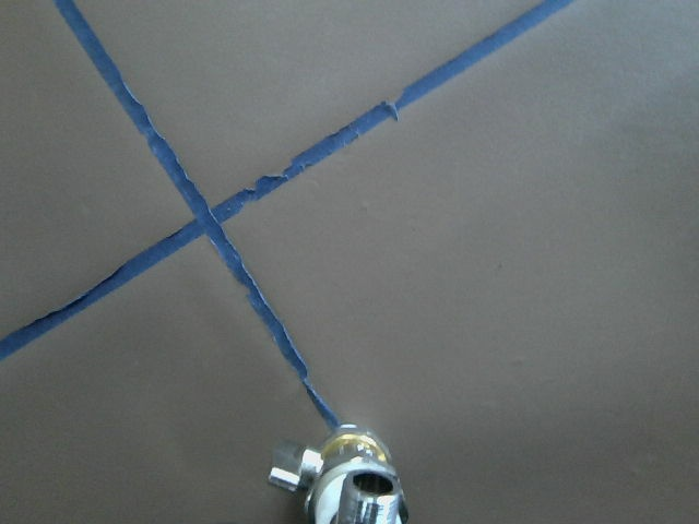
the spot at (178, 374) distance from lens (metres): 0.282
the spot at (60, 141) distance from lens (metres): 0.288
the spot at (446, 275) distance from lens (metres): 0.296
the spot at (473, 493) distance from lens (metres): 0.287
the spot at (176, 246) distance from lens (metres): 0.288
